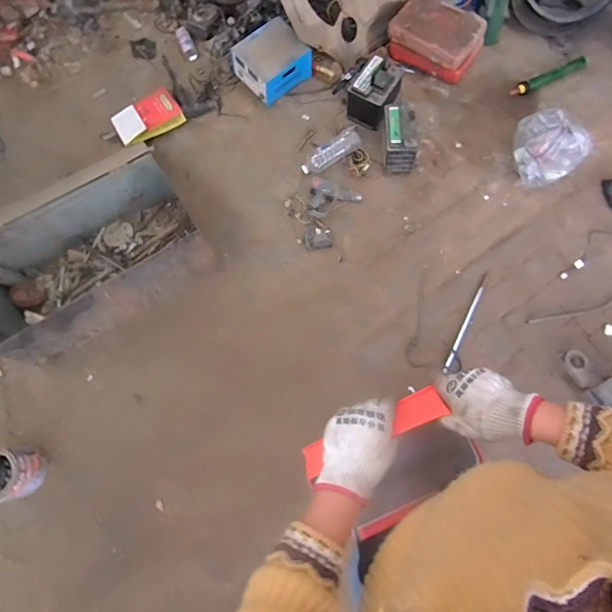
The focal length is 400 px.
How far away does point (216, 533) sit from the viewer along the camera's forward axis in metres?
1.375

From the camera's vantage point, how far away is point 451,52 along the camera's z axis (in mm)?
1670

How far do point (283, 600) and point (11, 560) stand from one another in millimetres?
1458

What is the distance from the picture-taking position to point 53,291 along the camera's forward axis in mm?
1672

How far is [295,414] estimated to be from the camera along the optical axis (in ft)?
5.089

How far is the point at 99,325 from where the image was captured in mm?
1523

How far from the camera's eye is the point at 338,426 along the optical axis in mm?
525

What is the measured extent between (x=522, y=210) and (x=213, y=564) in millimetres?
1707

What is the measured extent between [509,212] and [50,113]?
2086 mm

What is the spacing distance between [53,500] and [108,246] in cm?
89.8

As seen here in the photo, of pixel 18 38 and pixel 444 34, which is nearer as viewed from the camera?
pixel 444 34

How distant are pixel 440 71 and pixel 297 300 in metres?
1.223

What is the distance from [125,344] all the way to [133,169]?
0.657 m

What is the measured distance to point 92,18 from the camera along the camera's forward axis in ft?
6.471

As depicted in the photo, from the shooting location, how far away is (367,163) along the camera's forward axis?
5.503ft

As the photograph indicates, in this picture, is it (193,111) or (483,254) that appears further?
(193,111)

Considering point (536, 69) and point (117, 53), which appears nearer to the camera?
point (536, 69)

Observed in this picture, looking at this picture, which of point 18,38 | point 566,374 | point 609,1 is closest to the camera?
point 566,374

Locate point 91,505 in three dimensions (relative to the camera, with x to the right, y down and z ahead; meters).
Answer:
(-0.703, 0.652, 1.431)

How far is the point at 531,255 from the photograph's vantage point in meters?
1.582

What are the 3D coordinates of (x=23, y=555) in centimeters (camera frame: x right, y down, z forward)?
(-89.2, 78.6, 140.1)

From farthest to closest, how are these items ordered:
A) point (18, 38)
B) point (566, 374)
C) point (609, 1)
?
point (18, 38) > point (609, 1) > point (566, 374)

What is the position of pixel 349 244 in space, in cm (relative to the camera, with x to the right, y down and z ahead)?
(18.1, -25.8, 164.6)
